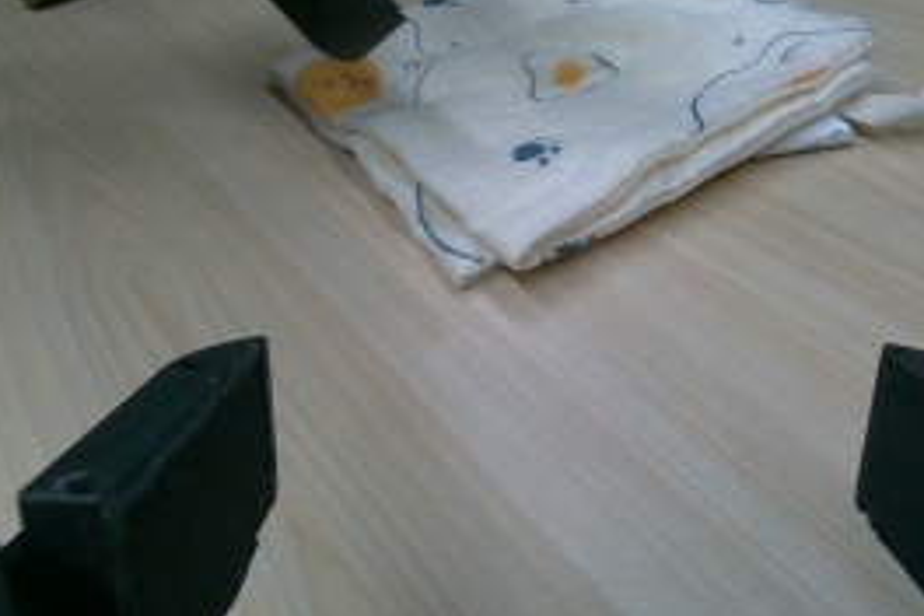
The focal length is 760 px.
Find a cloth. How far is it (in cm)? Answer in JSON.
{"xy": [582, 82], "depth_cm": 24.9}
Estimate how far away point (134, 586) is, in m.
0.064
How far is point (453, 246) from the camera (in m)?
0.210
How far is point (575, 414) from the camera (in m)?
0.176
